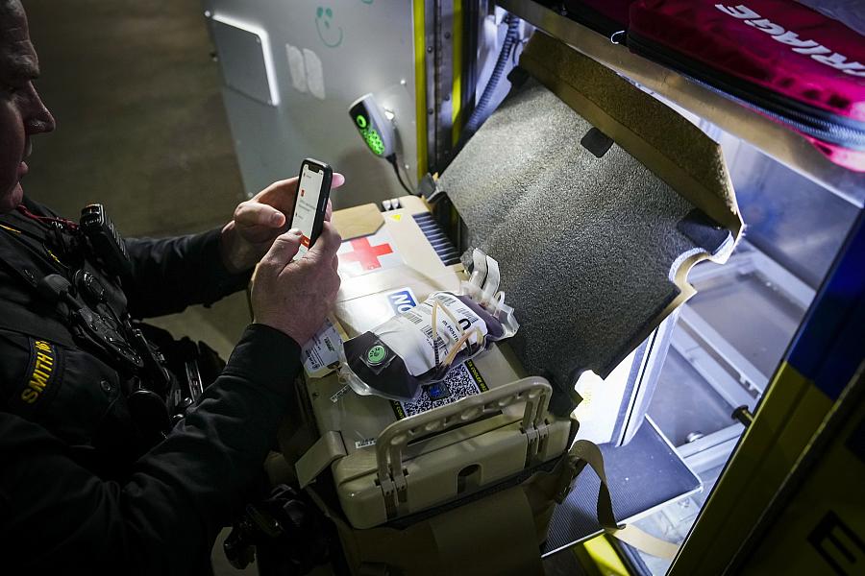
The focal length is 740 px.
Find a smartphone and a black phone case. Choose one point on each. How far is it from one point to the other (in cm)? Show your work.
Smartphone: at (310, 202), depth ~ 102.8 cm
Black phone case: at (321, 197), depth ~ 100.4 cm
Gap across the image ~ 1.9 cm
Depth gap = 102.8 - 100.4 = 2.4 cm
Distance = sqrt(gap across the image**2 + depth gap**2) = sqrt(1.9**2 + 2.4**2) = 3.1 cm
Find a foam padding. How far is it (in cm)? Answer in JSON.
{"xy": [569, 235], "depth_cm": 95.8}
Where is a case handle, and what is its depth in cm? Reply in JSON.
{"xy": [453, 419], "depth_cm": 81.4}
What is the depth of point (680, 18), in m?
0.756
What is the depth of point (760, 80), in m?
0.690
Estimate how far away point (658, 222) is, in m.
0.856
